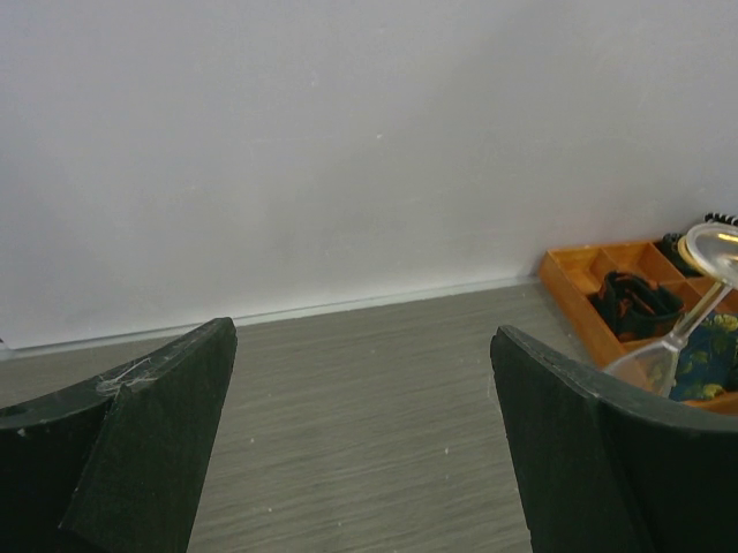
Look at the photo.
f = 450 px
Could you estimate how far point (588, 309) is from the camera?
57.2cm
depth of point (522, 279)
67.0cm
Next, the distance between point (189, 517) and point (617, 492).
9.9cm
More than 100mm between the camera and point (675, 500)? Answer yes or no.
No
